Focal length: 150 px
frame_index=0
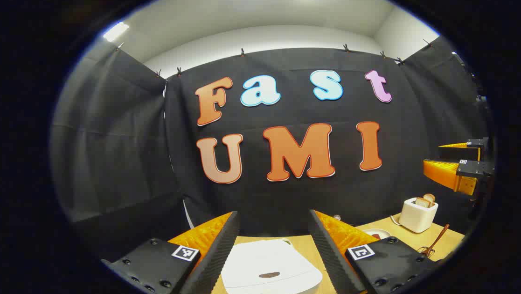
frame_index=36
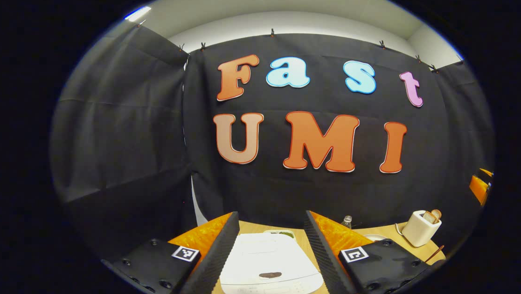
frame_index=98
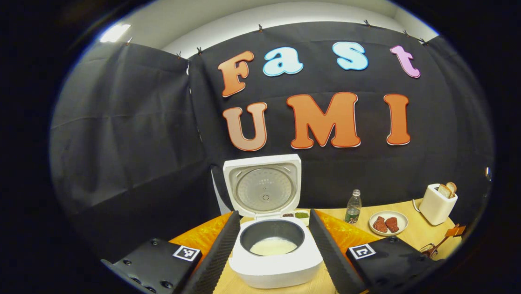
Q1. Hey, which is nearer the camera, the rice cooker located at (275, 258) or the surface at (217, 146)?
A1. The rice cooker located at (275, 258).

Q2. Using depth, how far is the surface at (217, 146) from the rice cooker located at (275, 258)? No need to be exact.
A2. Approx. 0.92 m.

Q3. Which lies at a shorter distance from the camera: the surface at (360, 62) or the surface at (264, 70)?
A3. The surface at (360, 62).

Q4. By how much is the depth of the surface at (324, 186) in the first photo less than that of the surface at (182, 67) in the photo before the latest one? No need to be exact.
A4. 0.20 m.

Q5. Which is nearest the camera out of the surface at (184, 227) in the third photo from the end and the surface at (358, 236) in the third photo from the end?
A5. The surface at (358, 236) in the third photo from the end.

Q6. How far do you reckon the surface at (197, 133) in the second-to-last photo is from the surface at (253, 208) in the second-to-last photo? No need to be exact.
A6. Approx. 0.64 m.

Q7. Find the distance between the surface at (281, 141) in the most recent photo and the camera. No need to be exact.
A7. Approx. 0.80 m.

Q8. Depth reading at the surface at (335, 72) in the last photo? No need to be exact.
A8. Approx. 0.58 m.

